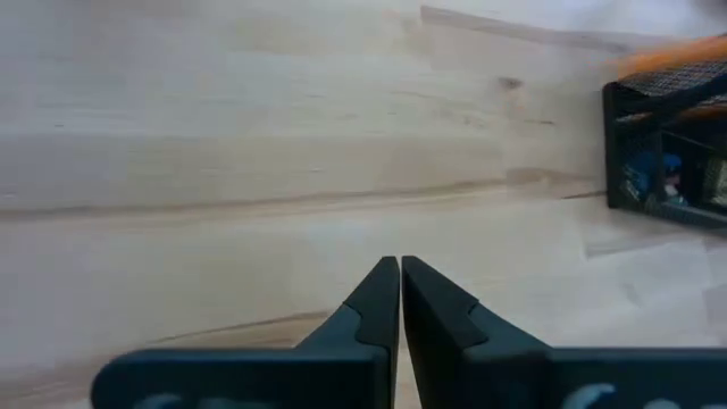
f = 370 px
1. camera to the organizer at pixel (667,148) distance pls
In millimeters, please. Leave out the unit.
289
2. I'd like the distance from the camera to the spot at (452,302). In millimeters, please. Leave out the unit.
74
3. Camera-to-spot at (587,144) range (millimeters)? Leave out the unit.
278
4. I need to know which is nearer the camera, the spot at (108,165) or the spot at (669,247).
spot at (108,165)
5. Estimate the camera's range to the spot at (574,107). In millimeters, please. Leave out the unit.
278
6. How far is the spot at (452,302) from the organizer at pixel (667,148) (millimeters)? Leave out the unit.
316
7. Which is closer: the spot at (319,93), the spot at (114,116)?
spot at (114,116)
